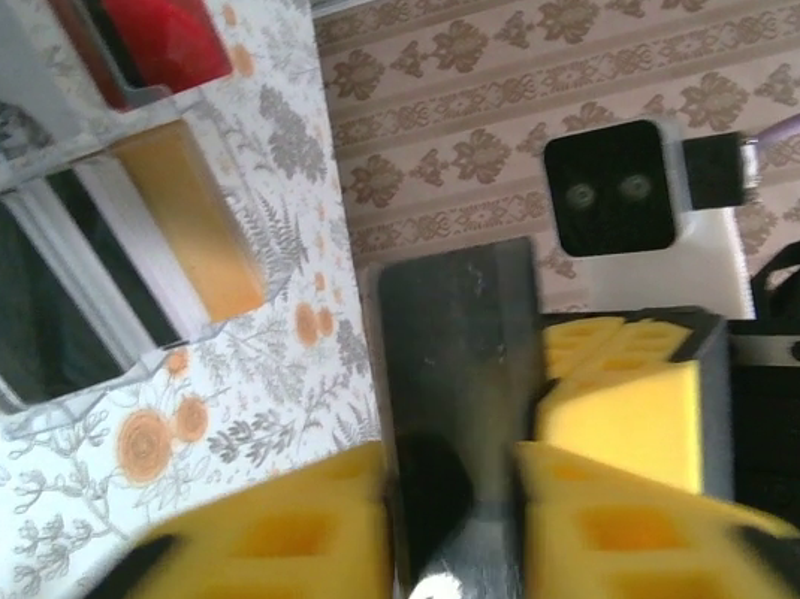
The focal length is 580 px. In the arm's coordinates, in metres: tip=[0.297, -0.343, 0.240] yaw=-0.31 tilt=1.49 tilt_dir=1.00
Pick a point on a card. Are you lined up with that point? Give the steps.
Card: at (464, 342)
Going straight down, the gripper lands at: (457, 467)
Gap right in the picture: about -0.016 m
Gap up in the picture: about 0.012 m
Picture right, in the arm's axes = (cos(yaw), sin(yaw)) = (cos(-0.31), sin(-0.31)) = (0.952, -0.305)
Picture up, in the arm's axes = (-sin(yaw), cos(yaw)) = (0.305, 0.952)
Move = gap right * picture right + gap up * picture up = -0.016 * (0.952, -0.305) + 0.012 * (0.305, 0.952) = (-0.012, 0.016) m
Target = tip + move = (0.297, -0.343) + (-0.012, 0.016) = (0.285, -0.327) m
Length of the move = sqrt((-0.012)^2 + 0.016^2) = 0.02000 m
Lined up (within 0.02 m)? 0.02000 >= 0.02, so no
